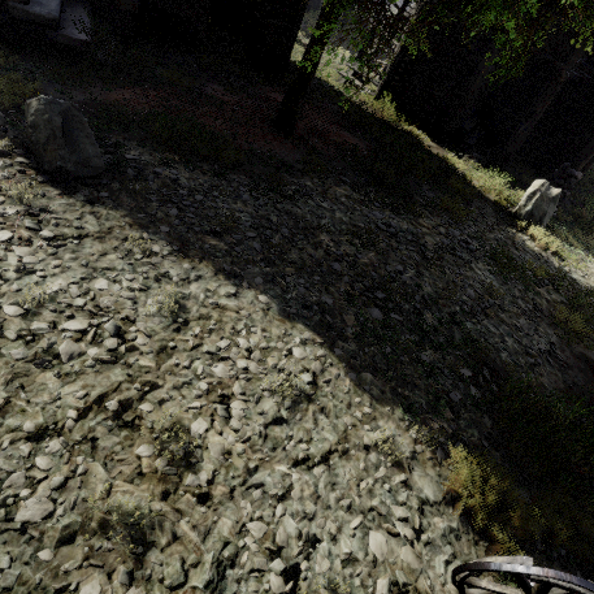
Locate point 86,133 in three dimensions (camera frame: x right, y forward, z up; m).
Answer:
(-2.97, 5.92, 2.33)

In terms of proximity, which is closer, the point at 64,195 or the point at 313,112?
the point at 64,195

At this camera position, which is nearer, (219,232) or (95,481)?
(95,481)

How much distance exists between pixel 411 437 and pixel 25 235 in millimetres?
5006

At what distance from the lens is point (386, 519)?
4.05 meters

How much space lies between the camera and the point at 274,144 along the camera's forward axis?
949 cm

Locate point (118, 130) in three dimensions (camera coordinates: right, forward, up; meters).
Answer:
(-3.09, 7.28, 2.92)

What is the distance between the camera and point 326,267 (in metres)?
6.75

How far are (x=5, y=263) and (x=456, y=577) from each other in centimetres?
549

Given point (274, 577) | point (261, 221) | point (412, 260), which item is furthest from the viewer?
point (412, 260)

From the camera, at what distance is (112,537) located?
3.13m

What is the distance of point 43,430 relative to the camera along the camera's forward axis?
3.48 m

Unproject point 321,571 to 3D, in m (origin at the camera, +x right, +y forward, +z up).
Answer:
(0.21, 3.48, -2.24)

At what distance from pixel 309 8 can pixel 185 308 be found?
85.2ft

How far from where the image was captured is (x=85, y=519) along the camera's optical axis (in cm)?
316

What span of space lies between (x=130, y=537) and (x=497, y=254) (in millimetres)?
9361

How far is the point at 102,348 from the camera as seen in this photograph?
165 inches

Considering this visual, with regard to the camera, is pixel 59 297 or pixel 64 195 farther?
pixel 64 195

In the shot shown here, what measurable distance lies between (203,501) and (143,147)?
19.4 ft

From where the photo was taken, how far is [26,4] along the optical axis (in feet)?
26.8

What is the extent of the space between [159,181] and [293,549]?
5.52 m

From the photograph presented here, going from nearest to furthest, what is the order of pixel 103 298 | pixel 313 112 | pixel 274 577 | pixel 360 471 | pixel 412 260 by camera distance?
pixel 274 577 < pixel 360 471 < pixel 103 298 < pixel 412 260 < pixel 313 112

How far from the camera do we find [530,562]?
3120mm
